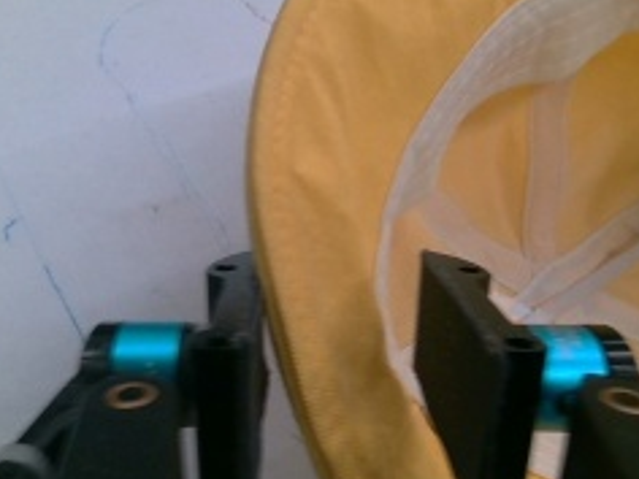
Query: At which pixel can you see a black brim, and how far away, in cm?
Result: not found
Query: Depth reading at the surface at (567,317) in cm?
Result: 21.3 cm
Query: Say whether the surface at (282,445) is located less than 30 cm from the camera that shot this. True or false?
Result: true
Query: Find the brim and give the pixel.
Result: (320,220)
